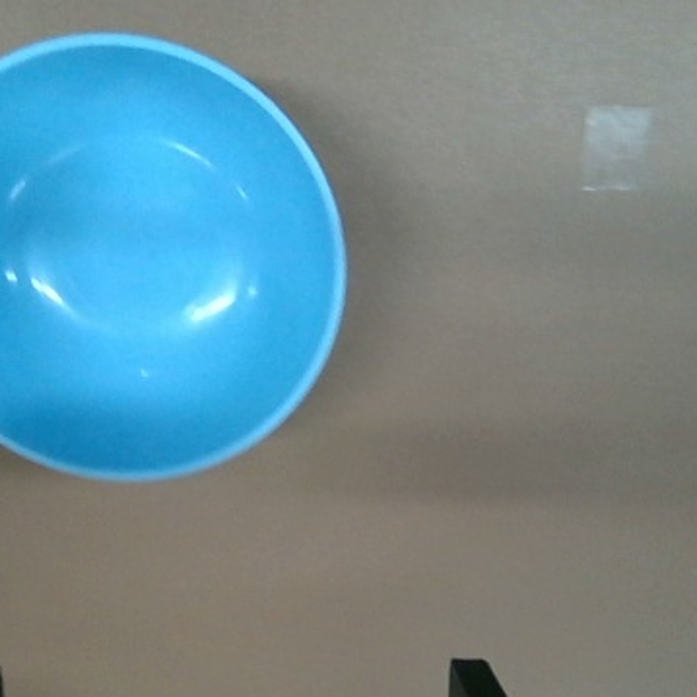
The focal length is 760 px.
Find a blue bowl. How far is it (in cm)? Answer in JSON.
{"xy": [119, 247], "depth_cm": 26.6}
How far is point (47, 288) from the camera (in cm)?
26.6
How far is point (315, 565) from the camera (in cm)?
33.1
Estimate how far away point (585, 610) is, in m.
0.352
